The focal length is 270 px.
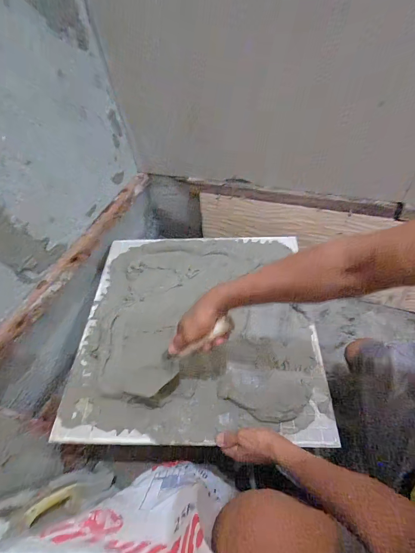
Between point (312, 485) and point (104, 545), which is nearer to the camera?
point (104, 545)

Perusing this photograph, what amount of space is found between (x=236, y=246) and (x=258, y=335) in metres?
0.33

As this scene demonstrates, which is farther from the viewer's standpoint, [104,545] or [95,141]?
[95,141]

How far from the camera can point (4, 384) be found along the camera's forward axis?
66.2cm

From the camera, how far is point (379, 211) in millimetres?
810

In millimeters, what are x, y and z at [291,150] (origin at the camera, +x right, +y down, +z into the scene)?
(242, -356, 807)

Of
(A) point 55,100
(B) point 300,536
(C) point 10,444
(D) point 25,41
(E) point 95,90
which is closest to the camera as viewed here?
(B) point 300,536

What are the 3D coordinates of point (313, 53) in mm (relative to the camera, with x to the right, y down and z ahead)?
(195, -406, 527)

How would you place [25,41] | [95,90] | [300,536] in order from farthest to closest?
[95,90]
[25,41]
[300,536]

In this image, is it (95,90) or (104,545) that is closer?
(104,545)

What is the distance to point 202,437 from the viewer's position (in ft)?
1.81

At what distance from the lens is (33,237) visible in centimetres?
71.6

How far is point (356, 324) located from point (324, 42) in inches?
29.76

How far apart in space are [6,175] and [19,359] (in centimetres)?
45.1

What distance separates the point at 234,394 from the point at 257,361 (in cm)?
9.6

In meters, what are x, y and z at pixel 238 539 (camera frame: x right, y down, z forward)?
(0.037, 0.314, 0.308)

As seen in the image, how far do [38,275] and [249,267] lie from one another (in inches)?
22.41

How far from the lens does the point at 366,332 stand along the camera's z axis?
905 millimetres

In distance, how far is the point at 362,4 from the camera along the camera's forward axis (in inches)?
18.17

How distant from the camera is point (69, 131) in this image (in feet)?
2.79

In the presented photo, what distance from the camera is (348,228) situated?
2.824 ft

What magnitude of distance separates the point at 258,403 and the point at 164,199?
85.7 cm

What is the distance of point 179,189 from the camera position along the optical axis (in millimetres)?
1112
